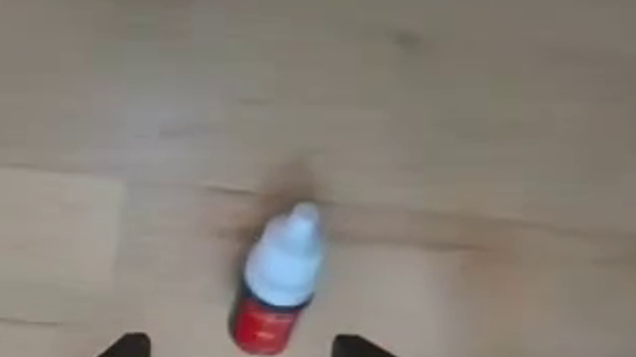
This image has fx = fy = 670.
> From where the camera stands, is point (x=104, y=23) or point (x=19, y=164) closer?
point (x=104, y=23)
> In this image, which is closer: the red bottle at (x=273, y=289) or point (x=149, y=23)?
point (x=149, y=23)
> As seen in the photo, which lies farther from the camera: point (x=542, y=325) or point (x=420, y=36)?
point (x=542, y=325)
> Which is the far one, point (x=560, y=250) or point (x=193, y=44)?
point (x=560, y=250)
> What is the true 3D distance from the red bottle at (x=273, y=289) to point (x=560, y=250)? A rough figure will do.
0.08 m
> What's the length of the vector from point (x=420, y=36) to point (x=542, y=325)? A rough figure will do.
0.12 m
